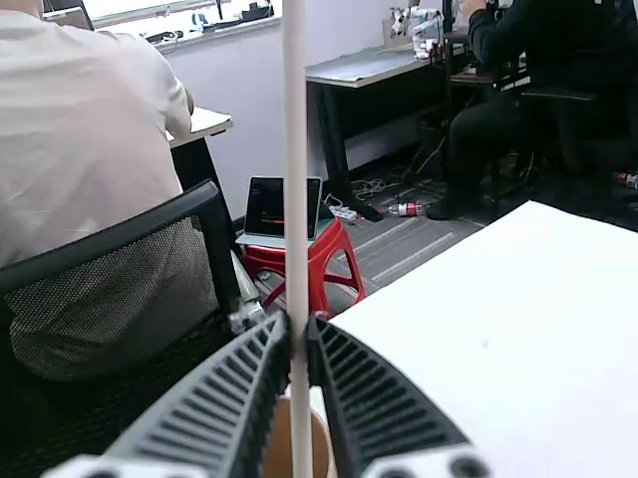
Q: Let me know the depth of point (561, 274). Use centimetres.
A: around 52.8 centimeters
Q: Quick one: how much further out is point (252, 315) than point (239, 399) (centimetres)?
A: around 60.6 centimeters
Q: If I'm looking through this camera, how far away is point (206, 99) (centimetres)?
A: around 189.8 centimeters
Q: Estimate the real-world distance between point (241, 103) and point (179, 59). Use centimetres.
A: around 30.0 centimeters
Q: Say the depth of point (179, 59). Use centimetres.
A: around 181.8 centimeters
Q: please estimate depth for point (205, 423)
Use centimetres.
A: around 8.6 centimeters
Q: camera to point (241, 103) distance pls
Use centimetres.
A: around 197.3 centimeters
